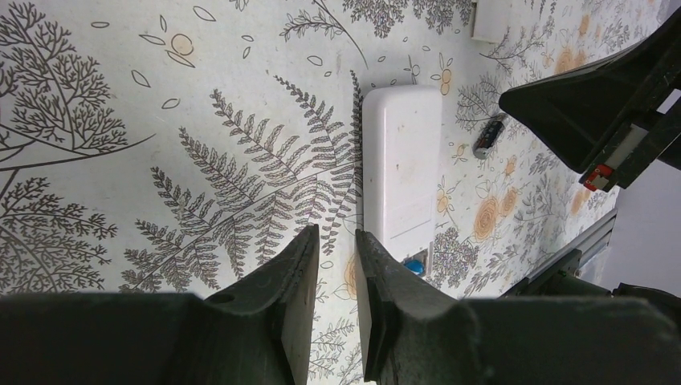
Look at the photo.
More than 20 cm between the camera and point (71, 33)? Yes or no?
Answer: No.
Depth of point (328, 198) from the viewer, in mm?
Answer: Roughly 185 mm.
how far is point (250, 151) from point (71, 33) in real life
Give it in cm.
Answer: My estimate is 7.0 cm.
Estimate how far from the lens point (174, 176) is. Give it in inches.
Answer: It's 5.2 in away.
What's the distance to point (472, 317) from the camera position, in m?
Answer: I'd estimate 0.032 m.
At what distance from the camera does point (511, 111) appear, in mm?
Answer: Maybe 254 mm.
